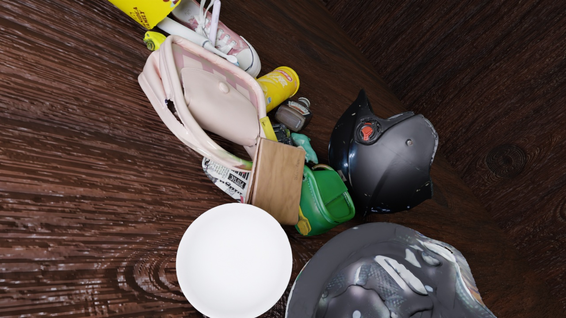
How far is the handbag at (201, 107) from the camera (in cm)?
60.0
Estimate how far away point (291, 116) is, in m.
0.943
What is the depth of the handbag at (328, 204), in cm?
68.6
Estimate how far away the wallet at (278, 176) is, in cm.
56.0
